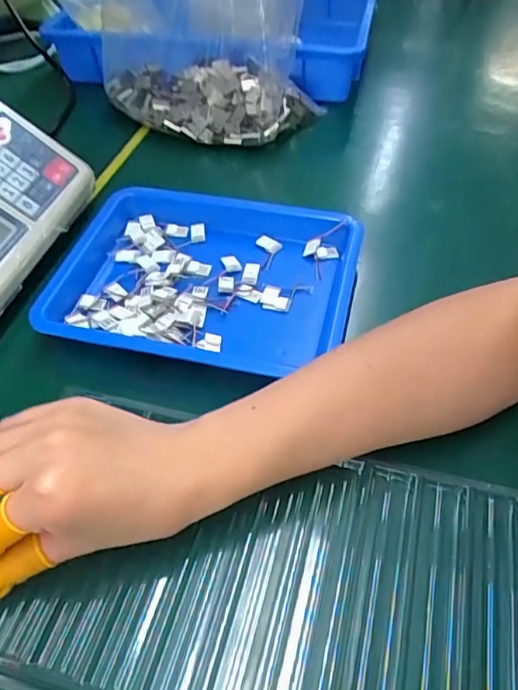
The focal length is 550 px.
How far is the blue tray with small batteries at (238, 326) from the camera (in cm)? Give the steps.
Edge pixels: (62, 261), (349, 316)
True size: about 22.2 cm
Size in the image = sqrt((349 - 62)^2 + (316 - 261)^2) = 292 px
Depth = focal length * true size / size in the image = 550 * 22.2 / 292 = 41.8 cm
